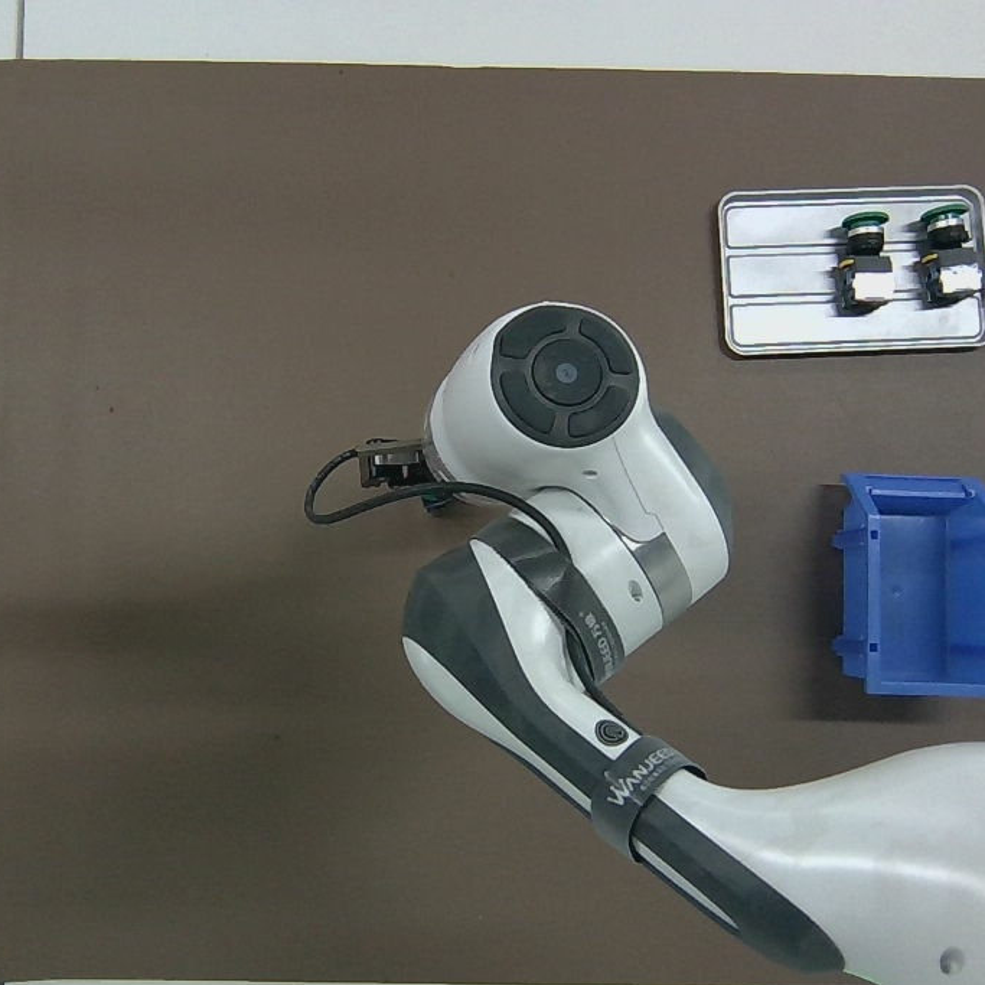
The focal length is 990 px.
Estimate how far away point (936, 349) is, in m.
0.862
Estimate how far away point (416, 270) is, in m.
0.876
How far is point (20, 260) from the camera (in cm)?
87.1
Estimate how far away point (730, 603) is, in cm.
84.9
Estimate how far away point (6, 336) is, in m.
0.855
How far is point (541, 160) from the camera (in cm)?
88.0
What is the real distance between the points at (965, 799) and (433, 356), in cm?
60.0
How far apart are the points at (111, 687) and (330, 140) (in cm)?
51.6
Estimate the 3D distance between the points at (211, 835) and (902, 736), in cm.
59.1
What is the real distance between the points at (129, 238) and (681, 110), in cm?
50.6
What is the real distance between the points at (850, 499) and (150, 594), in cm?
59.7
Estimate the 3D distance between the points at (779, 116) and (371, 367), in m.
0.430
